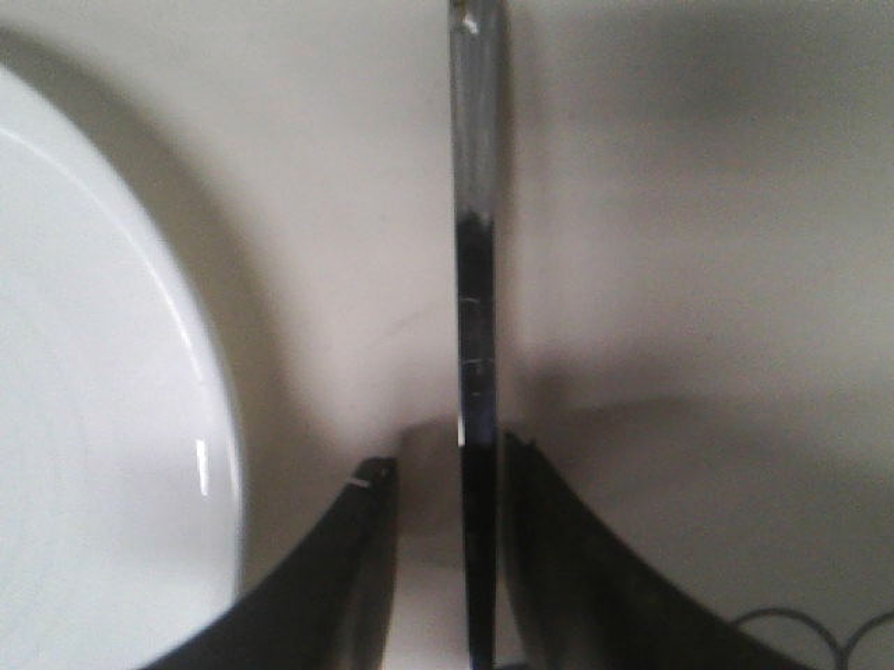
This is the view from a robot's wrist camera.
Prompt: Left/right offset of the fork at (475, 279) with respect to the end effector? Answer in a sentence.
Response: To line the gripper up with the fork at (475, 279), it needs to move 0.3 centimetres to the right.

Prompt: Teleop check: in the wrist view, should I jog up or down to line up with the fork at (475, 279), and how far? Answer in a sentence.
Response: The TCP, moving up or down in the tool frame to center on the fork at (475, 279), needs to go 3.4 centimetres up.

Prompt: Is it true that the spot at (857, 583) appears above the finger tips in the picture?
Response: No.

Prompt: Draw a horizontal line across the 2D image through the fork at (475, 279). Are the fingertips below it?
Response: Yes.

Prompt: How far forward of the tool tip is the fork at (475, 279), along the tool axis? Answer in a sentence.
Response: Only counting the approach direction, the fork at (475, 279) is forward of the fingertip plane by 2.1 centimetres.

